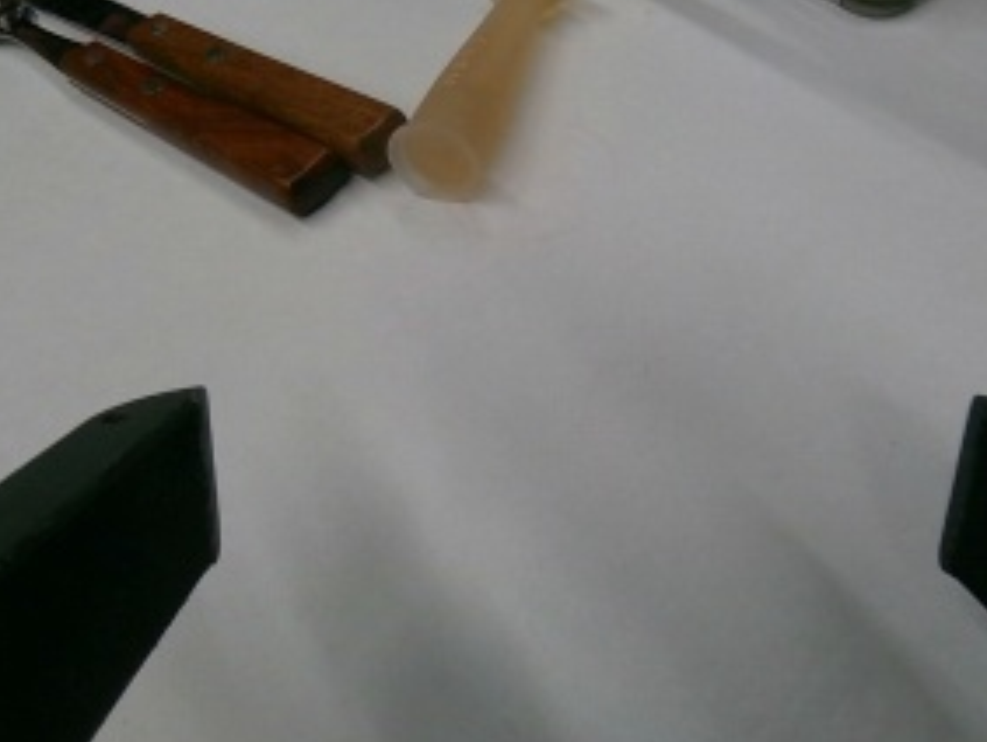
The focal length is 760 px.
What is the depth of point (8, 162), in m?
0.20
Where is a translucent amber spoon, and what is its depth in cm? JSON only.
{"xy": [442, 148], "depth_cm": 15.8}
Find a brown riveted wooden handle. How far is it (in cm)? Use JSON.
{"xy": [271, 159], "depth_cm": 16.6}
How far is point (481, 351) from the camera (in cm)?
14.2
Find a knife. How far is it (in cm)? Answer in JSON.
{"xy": [334, 113], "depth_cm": 16.9}
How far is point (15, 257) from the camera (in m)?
0.17
